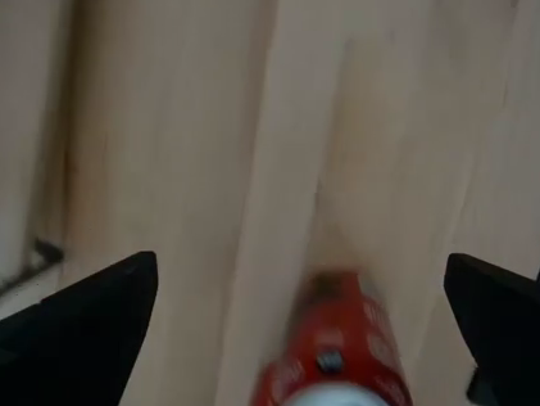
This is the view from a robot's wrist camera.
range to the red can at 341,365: 18 centimeters
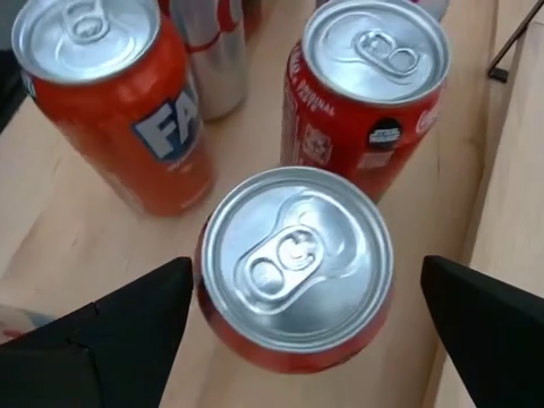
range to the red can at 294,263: 10 centimeters
